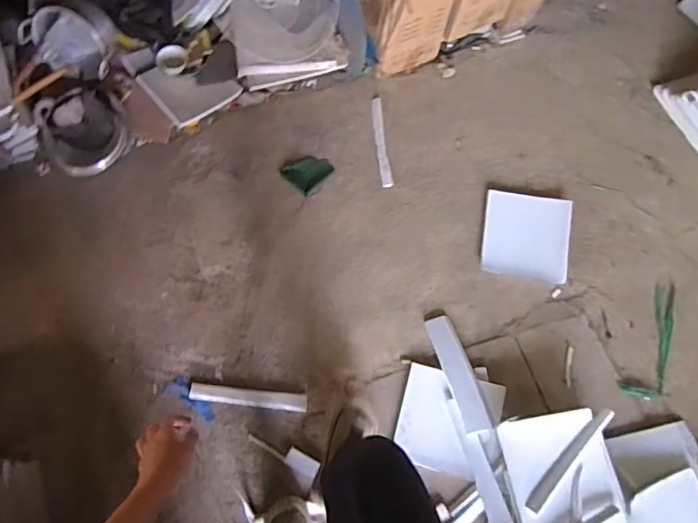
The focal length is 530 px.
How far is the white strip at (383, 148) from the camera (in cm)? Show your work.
Opposite edges: (374, 97), (387, 188)
Actual size ≈ 26.5 cm
Size in the image = sqrt((387 - 374)^2 + (188 - 97)^2) = 92 px
Depth = focal length * actual size / size in the image = 530 * 26.5 / 92 = 152.7 cm
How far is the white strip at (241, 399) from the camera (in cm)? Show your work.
Opposite edges: (189, 391), (307, 404)
Actual size ≈ 29.0 cm
Size in the image = sqrt((307 - 189)^2 + (404 - 391)^2) = 119 px
Depth = focal length * actual size / size in the image = 530 * 29.0 / 119 = 129.2 cm
